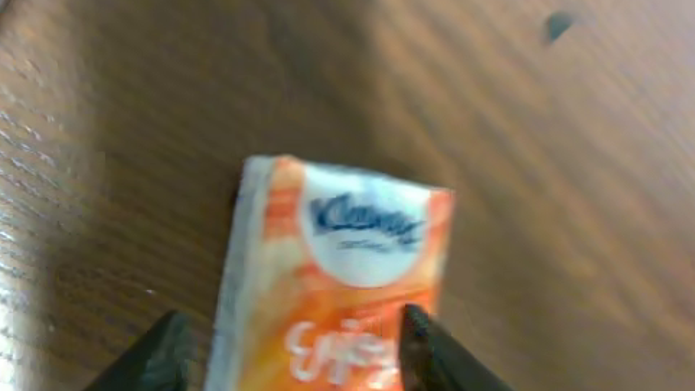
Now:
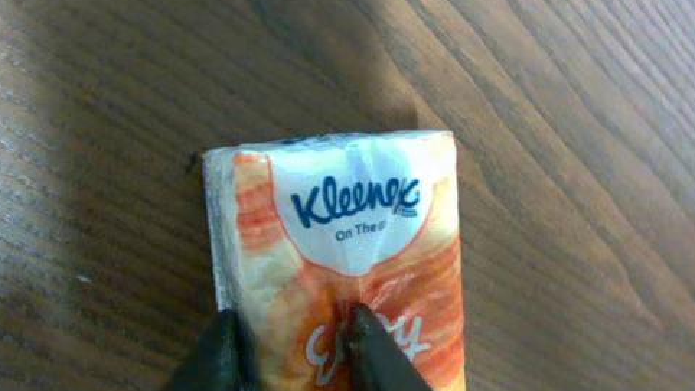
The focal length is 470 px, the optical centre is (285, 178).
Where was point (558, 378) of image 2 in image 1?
[546, 380]
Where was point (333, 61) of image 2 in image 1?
[352, 106]
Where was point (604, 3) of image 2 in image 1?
[593, 45]
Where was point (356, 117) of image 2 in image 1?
[371, 153]
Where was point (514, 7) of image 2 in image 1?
[509, 53]
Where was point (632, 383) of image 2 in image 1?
[615, 386]
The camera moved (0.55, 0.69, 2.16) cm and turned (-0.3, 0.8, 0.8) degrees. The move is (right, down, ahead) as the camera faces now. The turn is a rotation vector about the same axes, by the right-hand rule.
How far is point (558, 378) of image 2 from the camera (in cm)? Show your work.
In image 1: (546, 380)
Lens distortion: small
Without the rotation = (546, 380) rotated by (0.3, -0.8, -0.8) degrees = (540, 372)
Disparity in x = 540 - 558 = -18 px
Pixels from centre = 540 - 285 = 255 px
Depth = (focal length × move right - pixels from centre × move ahead) / disparity = (470 × 0.55 - 255 × 2.16) / (-18) = (258.5 - 550.8) / (-18) = -292.3 / (-18) = 16.2 cm
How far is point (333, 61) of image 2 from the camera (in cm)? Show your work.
In image 1: (352, 106)
Lens distortion: small
Without the rotation = (352, 106) rotated by (0.3, -0.8, -0.8) degrees = (344, 103)
Disparity in y = 103 - 61 = 42 px
Pixels from centre = 103 - 178 = -75 px
Depth = (focal length × move down - pixels from centre × move ahead) / disparity = (470 × 0.69 - (-75) × 2.16) / 42 = (324.3 - (-162)) / 42 = 486.3 / 42 = 11.6 cm
